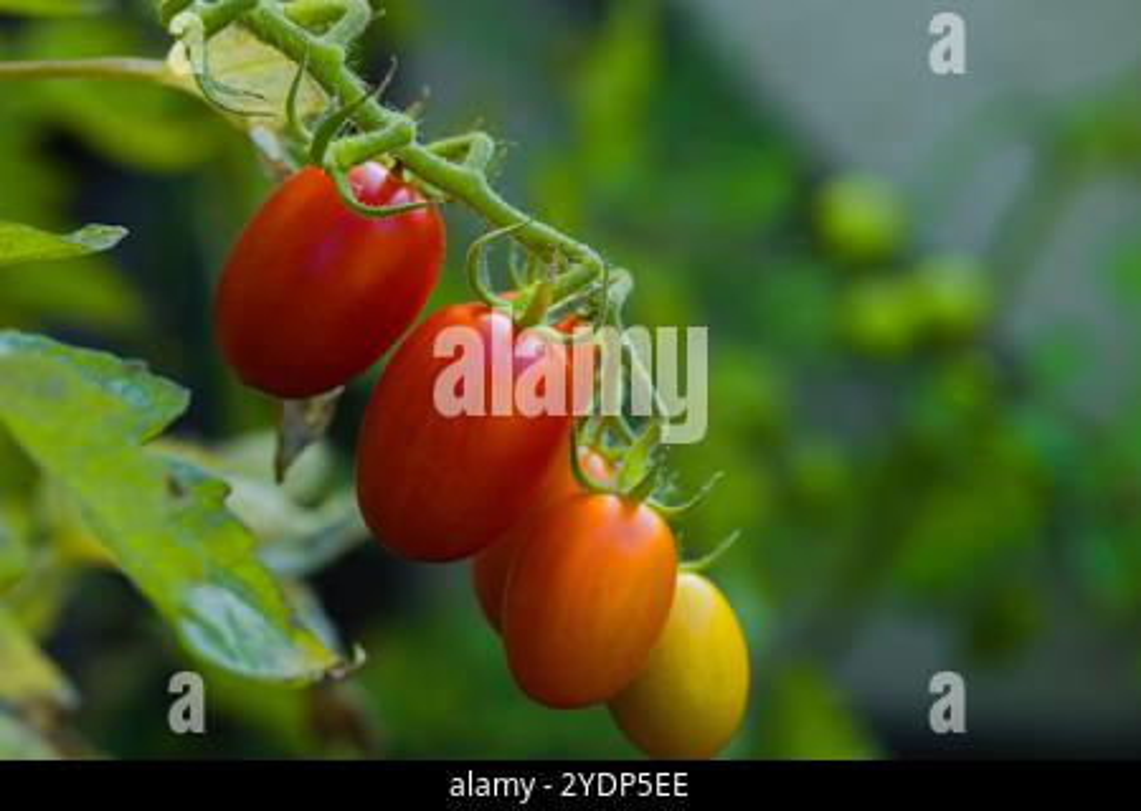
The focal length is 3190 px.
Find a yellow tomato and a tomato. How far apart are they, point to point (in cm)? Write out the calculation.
Yellow tomato: at (688, 680), depth ≈ 51.7 cm
Tomato: at (460, 449), depth ≈ 50.1 cm
Difference in the image plane ≈ 5.2 cm
Depth difference = 51.7 - 50.1 = 1.6 cm
Total distance = sqrt(difference in the image plane^2 + depth difference^2) = sqrt(5.2^2 + 1.6^2) = 5.4 cm
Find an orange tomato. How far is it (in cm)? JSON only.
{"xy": [586, 596], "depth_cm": 50.5}
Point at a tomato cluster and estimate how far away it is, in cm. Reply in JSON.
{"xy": [485, 465], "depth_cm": 50.1}
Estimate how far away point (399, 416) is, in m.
0.503
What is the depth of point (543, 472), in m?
0.510
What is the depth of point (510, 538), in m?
0.526
